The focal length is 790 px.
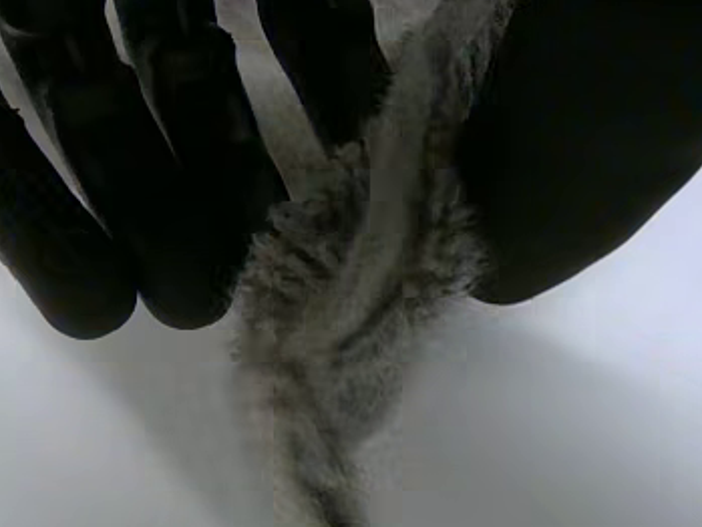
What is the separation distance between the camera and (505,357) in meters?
0.19

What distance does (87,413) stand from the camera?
207 mm

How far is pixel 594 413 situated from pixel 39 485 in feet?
0.47

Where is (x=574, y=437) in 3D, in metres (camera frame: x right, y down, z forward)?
(0.050, 0.039, 0.179)

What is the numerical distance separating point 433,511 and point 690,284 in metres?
0.08

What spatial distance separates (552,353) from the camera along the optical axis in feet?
0.61

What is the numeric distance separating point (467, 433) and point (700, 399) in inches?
1.98

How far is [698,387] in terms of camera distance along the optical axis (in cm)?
17.7

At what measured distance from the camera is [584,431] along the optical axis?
0.18m

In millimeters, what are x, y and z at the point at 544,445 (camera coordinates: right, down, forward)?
(43, 41, 180)

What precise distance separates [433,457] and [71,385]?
10.1cm

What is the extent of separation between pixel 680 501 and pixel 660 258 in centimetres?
5.4

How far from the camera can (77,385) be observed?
8.29 inches

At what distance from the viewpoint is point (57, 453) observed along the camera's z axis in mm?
205

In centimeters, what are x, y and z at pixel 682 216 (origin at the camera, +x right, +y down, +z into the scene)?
(7.5, -1.0, 18.9)

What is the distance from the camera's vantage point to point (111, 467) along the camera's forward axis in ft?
0.66

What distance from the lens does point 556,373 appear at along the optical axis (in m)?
0.18
